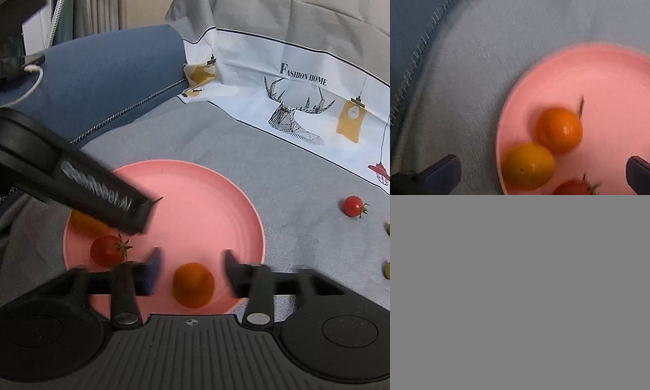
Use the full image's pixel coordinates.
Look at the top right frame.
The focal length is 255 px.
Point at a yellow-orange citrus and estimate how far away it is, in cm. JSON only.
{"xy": [529, 166], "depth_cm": 17.4}
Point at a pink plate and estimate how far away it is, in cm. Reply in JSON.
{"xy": [648, 87], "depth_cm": 24.4}
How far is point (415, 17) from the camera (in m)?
0.19
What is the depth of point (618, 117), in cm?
23.2
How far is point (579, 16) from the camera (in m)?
0.29
